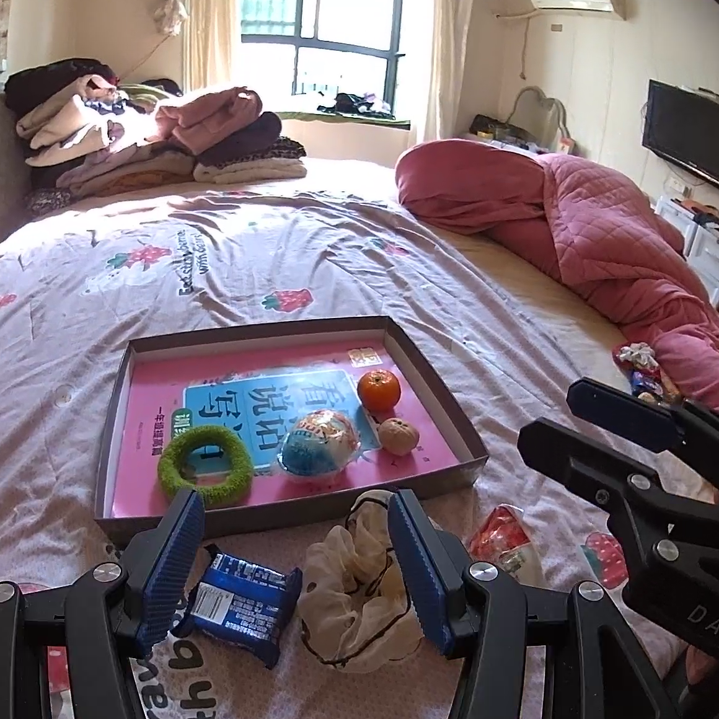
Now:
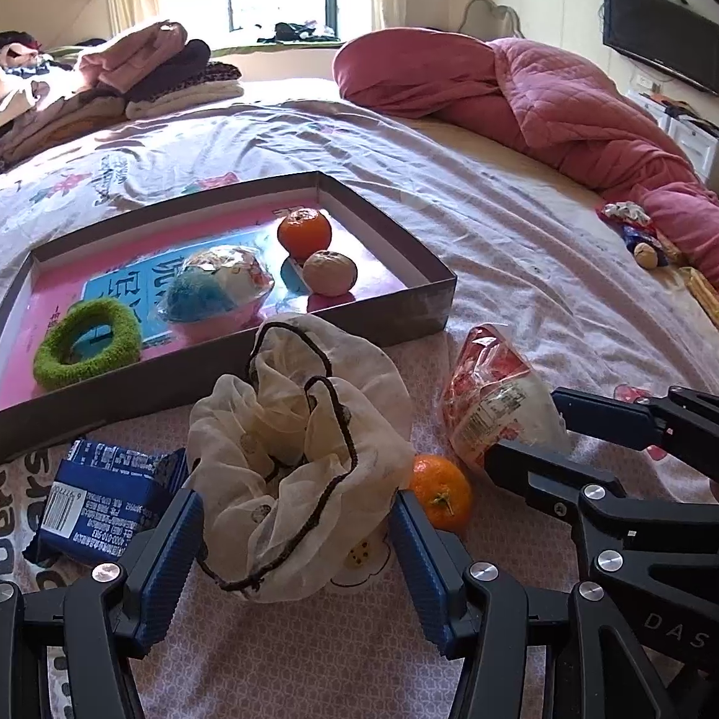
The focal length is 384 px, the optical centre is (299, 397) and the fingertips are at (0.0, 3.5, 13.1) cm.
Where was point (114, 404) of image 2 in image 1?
[237, 524]
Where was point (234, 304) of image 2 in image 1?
[337, 466]
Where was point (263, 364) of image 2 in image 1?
[362, 527]
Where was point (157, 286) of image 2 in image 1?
[256, 415]
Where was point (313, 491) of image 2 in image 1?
[381, 612]
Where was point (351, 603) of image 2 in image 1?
[394, 670]
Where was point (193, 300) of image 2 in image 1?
[309, 461]
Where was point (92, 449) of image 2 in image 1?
[235, 564]
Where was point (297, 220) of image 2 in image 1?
[376, 382]
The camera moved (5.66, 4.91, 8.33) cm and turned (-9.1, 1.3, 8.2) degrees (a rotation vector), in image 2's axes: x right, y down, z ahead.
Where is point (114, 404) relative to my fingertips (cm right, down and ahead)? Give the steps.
Match in image 1: (237, 524)
Lens distortion: too large to triangulate
Estimated depth ≈ 17.8 cm
Right of the camera ≈ -9.3 cm
Down from the camera ≈ 0.4 cm
From the fingertips = (right, down, depth) - fingertips = (-9.3, 0.4, 17.8) - (0.0, 3.5, 13.1) = (-9.3, -3.1, 4.7) cm
Would closing now pinch that exact spot? no
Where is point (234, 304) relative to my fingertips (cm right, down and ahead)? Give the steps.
Match in image 1: (337, 466)
Lens distortion: small
Corrected for the turn = (337, 466) rotated by (9.1, -1.3, -8.2) degrees = (333, 399)
Parallax in x = 333 - 234 = 99 px
Pixels from centre = 333 - 299 = 34 px
Depth = (focal length · move right - pixels from centre · move ahead) / parallax = (384 · 5.66 - 34 · 8.33) / 99 = (2173.44 - 283.22) / 99 = 1890.22 / 99 = 19.1 cm
Right of the camera ≈ -3.3 cm
Down from the camera ≈ -4.8 cm
From the fingertips = (right, down, depth) - fingertips = (-3.3, -4.8, 19.1) - (0.0, 3.5, 13.1) = (-3.3, -8.3, 6.0) cm
Would closing now pinch that exact spot? no
